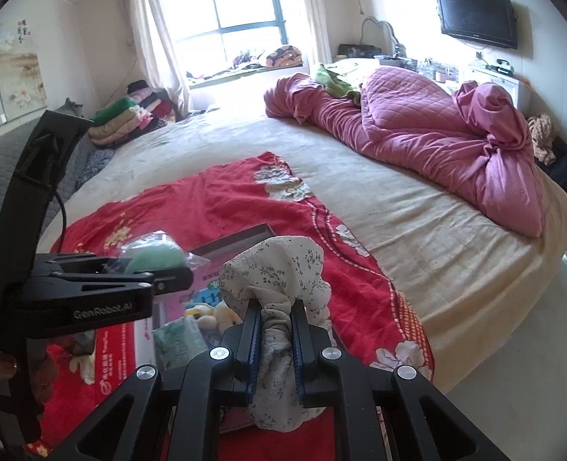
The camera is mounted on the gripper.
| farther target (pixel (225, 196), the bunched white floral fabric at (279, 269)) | pixel (225, 196) |
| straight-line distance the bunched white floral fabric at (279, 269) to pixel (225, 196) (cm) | 47 |
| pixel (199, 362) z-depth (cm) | 7 |
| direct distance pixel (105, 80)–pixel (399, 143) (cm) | 306 |
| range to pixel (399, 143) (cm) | 56 |
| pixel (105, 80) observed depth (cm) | 181 |
